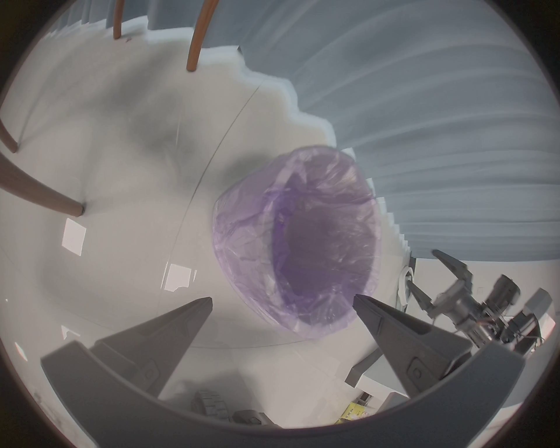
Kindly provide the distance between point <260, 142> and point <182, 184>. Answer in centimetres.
23.2 centimetres.

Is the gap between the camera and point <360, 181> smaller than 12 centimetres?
No.

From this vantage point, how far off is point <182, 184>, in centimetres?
27.5 centimetres.

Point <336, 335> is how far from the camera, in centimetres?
59.5 centimetres.

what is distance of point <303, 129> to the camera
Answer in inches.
18.7 inches.

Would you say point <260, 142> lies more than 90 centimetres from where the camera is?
No.

